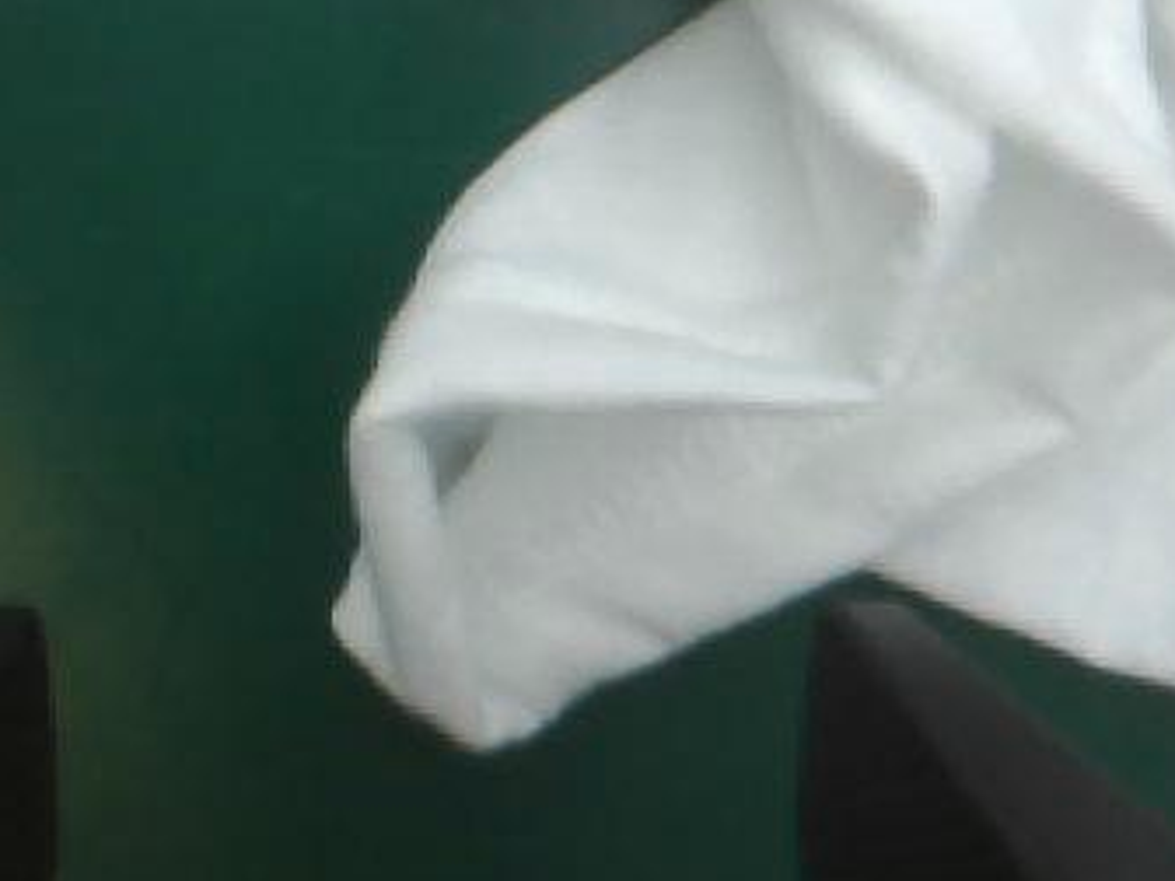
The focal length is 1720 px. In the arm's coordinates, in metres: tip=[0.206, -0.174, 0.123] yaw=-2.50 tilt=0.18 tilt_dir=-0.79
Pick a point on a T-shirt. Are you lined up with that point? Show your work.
T-shirt: pixel (785, 365)
Where the gripper would land: (449, 540)
Gap right in the image ≈ 0.030 m
Gap up in the image ≈ 0.016 m
Image right, in the arm's axes = (cos(yaw), sin(yaw)) = (cos(-2.50), sin(-2.50)) = (-0.801, -0.598)
Image up, in the arm's axes = (-sin(yaw), cos(yaw)) = (0.598, -0.801)
Move = gap right × image right + gap up × image up = 0.030 × (-0.801, -0.598) + 0.016 × (0.598, -0.801) = (-0.014, -0.031) m
New position = tip + move = (0.206, -0.174) + (-0.014, -0.031) = (0.192, -0.205) m
Distance to move = √((-0.014)² + (-0.031)²) = 0.034 m
Lined up (within 0.02 m)? 0.034 ≥ 0.02, so no
